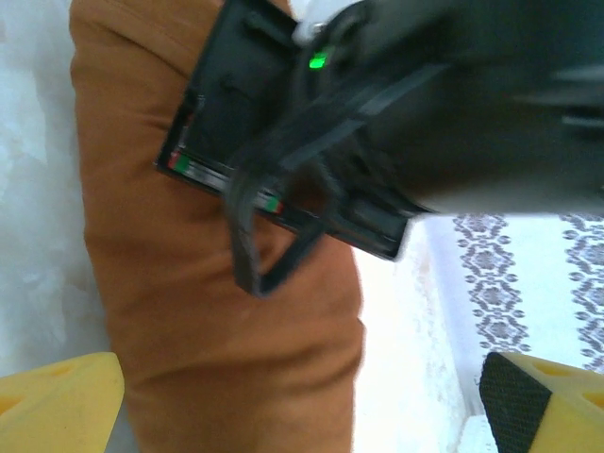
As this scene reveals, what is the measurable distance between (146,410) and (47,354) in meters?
0.06

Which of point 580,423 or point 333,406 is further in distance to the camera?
point 333,406

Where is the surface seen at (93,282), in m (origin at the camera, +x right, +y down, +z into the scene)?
(-0.108, 0.027, 0.190)

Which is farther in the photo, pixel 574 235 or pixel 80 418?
pixel 574 235

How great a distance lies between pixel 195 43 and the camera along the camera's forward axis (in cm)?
15.0

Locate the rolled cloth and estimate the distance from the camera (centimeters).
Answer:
(218, 312), 15.3 centimeters

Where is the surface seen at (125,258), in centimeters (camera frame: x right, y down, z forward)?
(-7.4, 1.2, 15.5)

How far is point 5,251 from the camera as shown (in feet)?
0.54

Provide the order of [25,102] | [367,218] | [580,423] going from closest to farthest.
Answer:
[580,423]
[367,218]
[25,102]

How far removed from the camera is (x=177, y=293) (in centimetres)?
15.3

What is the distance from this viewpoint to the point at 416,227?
1.736 ft

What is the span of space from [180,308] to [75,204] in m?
0.09

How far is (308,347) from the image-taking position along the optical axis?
0.17 m

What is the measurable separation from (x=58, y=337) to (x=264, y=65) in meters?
0.16

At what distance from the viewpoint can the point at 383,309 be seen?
426 millimetres

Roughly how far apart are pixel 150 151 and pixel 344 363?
12.9 centimetres

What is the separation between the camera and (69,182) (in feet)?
0.61

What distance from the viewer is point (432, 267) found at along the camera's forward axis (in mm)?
560
